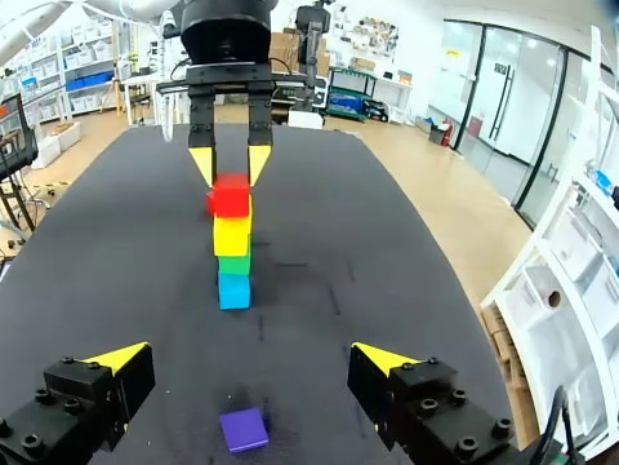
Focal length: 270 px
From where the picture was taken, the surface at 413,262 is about 38.2 centimetres away.
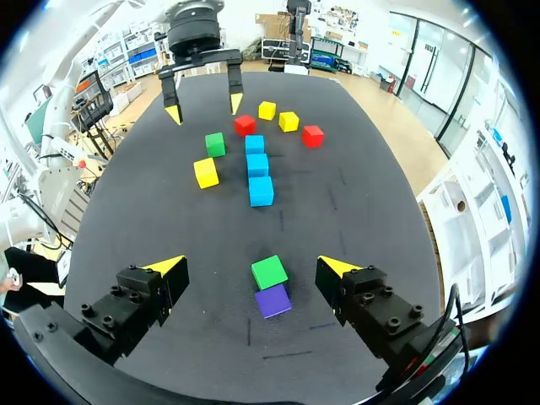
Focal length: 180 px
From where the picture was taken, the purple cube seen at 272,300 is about 15.6 centimetres away.
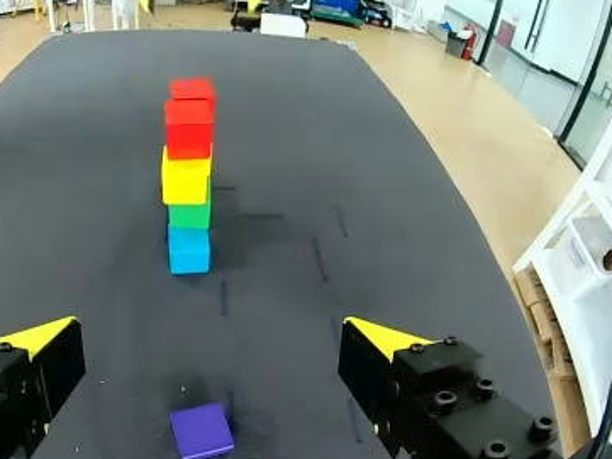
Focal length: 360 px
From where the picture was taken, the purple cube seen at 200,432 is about 17.0 centimetres away.
